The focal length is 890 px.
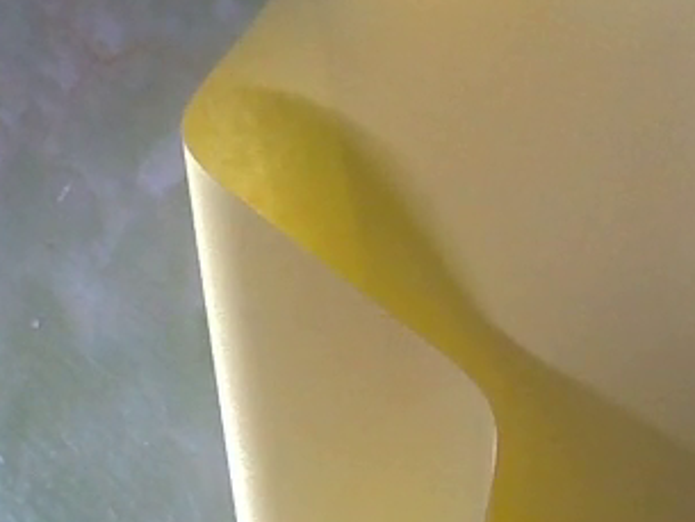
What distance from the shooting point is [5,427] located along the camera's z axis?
0.159 metres

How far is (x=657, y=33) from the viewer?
3.69 inches

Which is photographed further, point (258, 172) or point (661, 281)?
point (258, 172)

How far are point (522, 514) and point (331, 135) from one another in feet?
0.177

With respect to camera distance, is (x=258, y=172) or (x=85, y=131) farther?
(x=85, y=131)

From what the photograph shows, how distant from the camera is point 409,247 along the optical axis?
0.365 ft

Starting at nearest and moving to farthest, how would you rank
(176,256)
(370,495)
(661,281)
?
(661,281), (370,495), (176,256)

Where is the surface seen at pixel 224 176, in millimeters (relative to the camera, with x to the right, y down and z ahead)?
(-17, -12, 130)

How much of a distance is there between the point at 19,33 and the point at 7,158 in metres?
0.021

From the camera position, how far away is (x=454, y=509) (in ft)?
0.350

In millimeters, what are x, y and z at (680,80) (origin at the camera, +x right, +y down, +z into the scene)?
(36, -19, 92)

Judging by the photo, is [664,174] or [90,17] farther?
[90,17]

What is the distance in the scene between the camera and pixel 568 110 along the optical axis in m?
0.100

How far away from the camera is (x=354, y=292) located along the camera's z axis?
0.116 metres

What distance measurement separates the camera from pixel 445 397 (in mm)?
108

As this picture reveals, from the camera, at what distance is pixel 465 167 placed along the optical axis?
0.107 meters

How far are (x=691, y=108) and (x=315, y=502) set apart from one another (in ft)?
0.228

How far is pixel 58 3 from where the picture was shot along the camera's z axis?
152 millimetres

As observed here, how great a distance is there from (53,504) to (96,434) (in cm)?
1.7

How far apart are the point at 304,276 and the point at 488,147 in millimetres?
32

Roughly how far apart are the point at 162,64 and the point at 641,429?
8.8 cm

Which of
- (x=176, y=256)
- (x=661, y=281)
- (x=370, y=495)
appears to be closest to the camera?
(x=661, y=281)

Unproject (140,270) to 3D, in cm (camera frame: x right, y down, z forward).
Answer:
(-3.1, 0.2, 14.0)
